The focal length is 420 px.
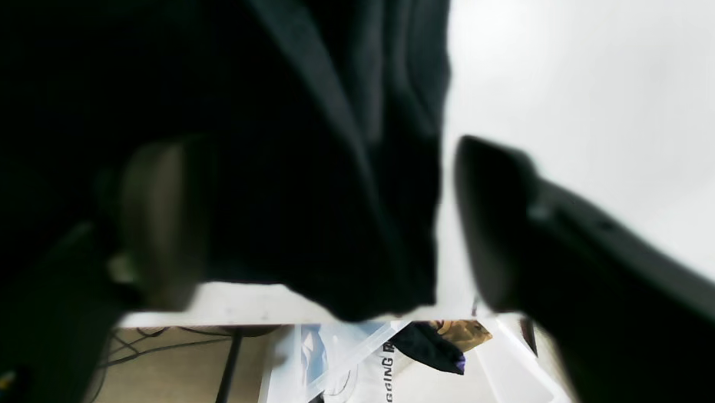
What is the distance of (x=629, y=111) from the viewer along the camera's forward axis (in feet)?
0.50

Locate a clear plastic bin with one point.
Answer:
(407, 394)

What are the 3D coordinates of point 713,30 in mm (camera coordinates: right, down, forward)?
(118, -57, 144)

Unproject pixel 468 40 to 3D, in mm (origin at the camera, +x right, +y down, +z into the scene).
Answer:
(36, -52, 137)

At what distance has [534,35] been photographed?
0.453ft

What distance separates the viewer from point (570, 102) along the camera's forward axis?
0.486ft

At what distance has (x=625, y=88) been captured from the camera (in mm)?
149

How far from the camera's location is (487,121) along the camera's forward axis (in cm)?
14.8

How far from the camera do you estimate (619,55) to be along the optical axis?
0.472ft

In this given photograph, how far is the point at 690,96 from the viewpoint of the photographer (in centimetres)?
15.2

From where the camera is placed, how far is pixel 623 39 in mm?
142
